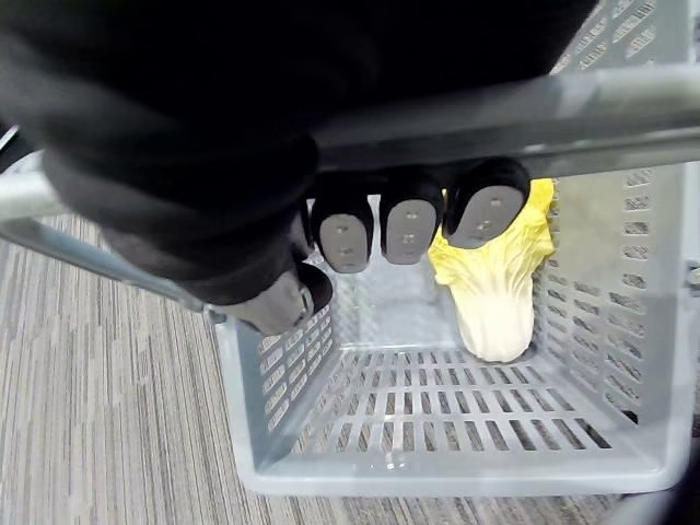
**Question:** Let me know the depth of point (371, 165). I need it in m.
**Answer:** I'd say 0.079 meters.

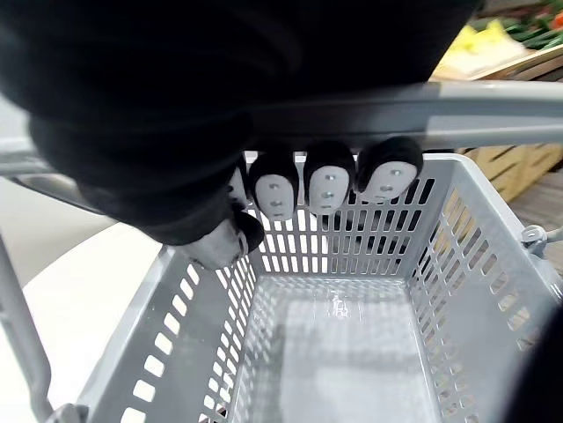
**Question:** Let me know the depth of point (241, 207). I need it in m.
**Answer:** I'd say 0.093 meters.

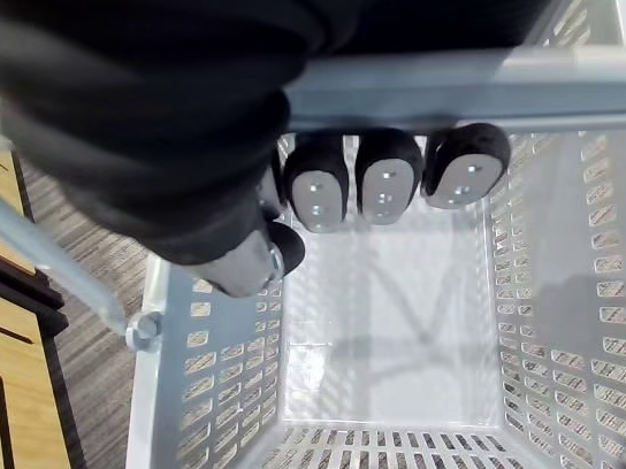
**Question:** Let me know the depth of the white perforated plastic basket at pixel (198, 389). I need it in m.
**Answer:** I'd say 0.188 meters.

